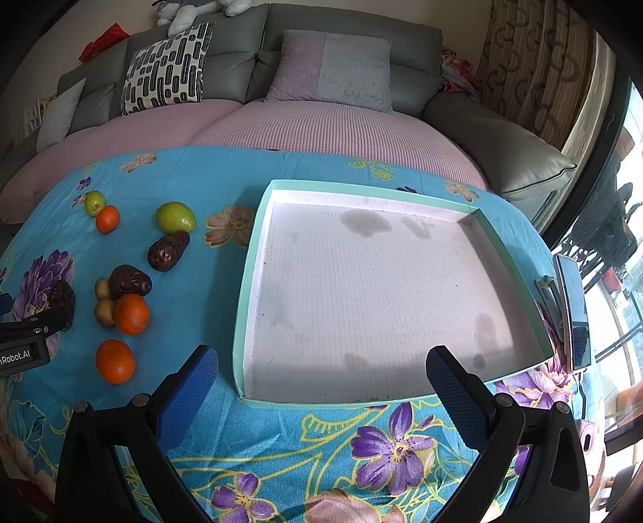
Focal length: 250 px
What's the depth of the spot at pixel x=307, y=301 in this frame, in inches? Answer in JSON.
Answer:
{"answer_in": 8.2}
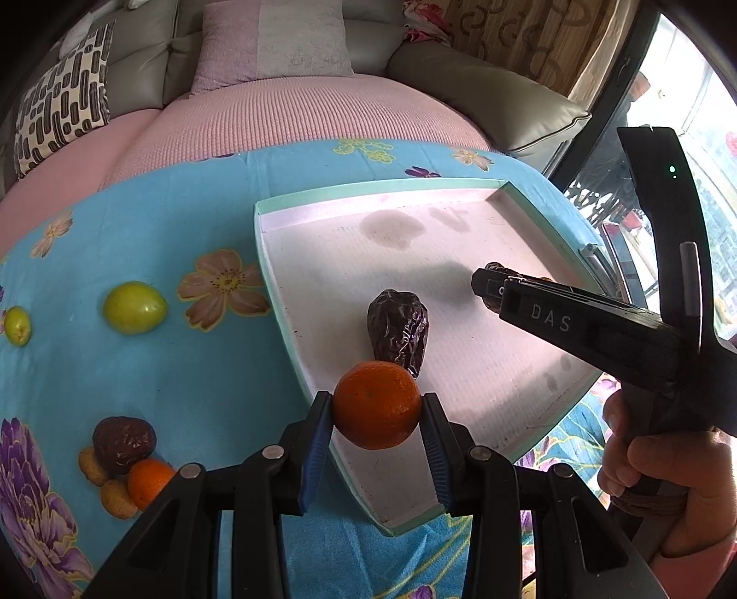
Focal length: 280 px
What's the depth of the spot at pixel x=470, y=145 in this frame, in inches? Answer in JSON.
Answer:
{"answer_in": 17.6}
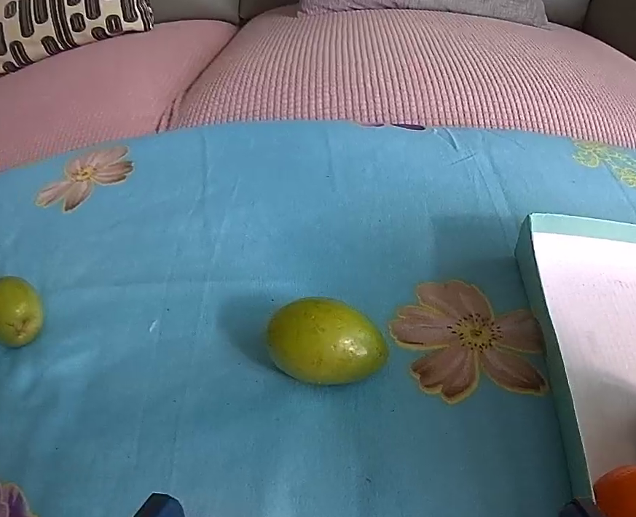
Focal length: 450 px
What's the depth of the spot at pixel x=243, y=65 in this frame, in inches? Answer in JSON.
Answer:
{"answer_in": 19.7}
